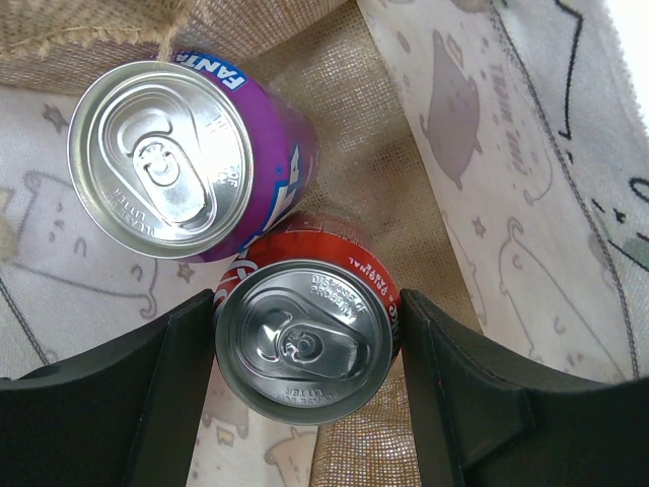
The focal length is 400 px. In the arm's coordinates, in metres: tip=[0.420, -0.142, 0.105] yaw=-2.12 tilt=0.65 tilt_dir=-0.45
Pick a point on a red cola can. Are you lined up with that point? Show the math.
Red cola can: pixel (307, 303)
Where the gripper would land if lowered vertically: (309, 298)
Gap right in the picture ≈ 0.004 m
Gap up in the picture ≈ 0.011 m
Picture right, in the arm's axes = (cos(yaw), sin(yaw)) = (cos(-2.12), sin(-2.12)) = (-0.522, -0.853)
Picture up, in the arm's axes = (-sin(yaw), cos(yaw)) = (0.853, -0.522)
Move = gap right × picture right + gap up × picture up = 0.004 × (-0.522, -0.853) + 0.011 × (0.853, -0.522) = (0.007, -0.009) m
New position = tip + move = (0.420, -0.142) + (0.007, -0.009) = (0.427, -0.151) m
Distance to move = √(0.007² + (-0.009)²) = 0.011 m
Lined up (within 0.02 m)? 0.011 < 0.02, so yes
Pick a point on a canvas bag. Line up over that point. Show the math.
Canvas bag: pixel (330, 63)
Where the gripper would land if lowered vertically: (309, 298)
Gap right in the picture ≈ 0.003 m
Gap up in the picture ≈ 0.098 m
Picture right, in the arm's axes = (cos(yaw), sin(yaw)) = (cos(-2.12), sin(-2.12)) = (-0.522, -0.853)
Picture up, in the arm's axes = (-sin(yaw), cos(yaw)) = (0.853, -0.522)
Move = gap right × picture right + gap up × picture up = 0.003 × (-0.522, -0.853) + 0.098 × (0.853, -0.522) = (0.082, -0.054) m
New position = tip + move = (0.420, -0.142) + (0.082, -0.054) = (0.502, -0.196) m
Distance to move = √(0.082² + (-0.054)²) = 0.098 m
Lined up before moving (within 0.02 m)? 0.098 ≥ 0.02, so no
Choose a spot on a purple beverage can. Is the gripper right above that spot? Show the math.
Purple beverage can: pixel (190, 157)
Where the gripper would land if lowered vertically: (309, 298)
Gap right in the picture ≈ -0.028 m
Gap up in the picture ≈ 0.051 m
Picture right, in the arm's axes = (cos(yaw), sin(yaw)) = (cos(-2.12), sin(-2.12)) = (-0.522, -0.853)
Picture up, in the arm's axes = (-sin(yaw), cos(yaw)) = (0.853, -0.522)
Move = gap right × picture right + gap up × picture up = -0.028 × (-0.522, -0.853) + 0.051 × (0.853, -0.522) = (0.058, -0.003) m
New position = tip + move = (0.420, -0.142) + (0.058, -0.003) = (0.478, -0.145) m
Distance to move = √(0.058² + (-0.003)²) = 0.058 m
Lined up (within 0.02 m)? 0.058 ≥ 0.02, so no
